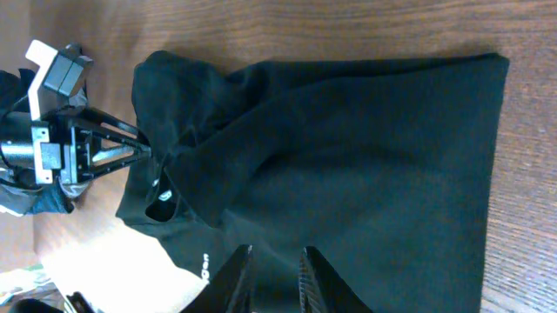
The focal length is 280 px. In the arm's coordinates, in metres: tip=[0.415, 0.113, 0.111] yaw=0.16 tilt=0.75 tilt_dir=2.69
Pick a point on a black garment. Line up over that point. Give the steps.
Black garment: at (324, 155)
Going straight down, the gripper lands at: (381, 205)
Gap right in the image: about -0.040 m
Gap up in the image: about 0.033 m
Image right, in the arm's axes = (cos(yaw), sin(yaw)) = (cos(0.16), sin(0.16)) = (0.987, 0.159)
Image up, in the arm's axes = (-sin(yaw), cos(yaw)) = (-0.159, 0.987)
Move = gap right * image right + gap up * image up = -0.040 * (0.987, 0.159) + 0.033 * (-0.159, 0.987) = (-0.045, 0.026) m
New position = tip + move = (0.415, 0.113) + (-0.045, 0.026) = (0.370, 0.139) m
Length of the move = sqrt((-0.045)^2 + 0.026^2) = 0.052 m
Lined up before moving (within 0.02 m)? 0.052 >= 0.02, so no
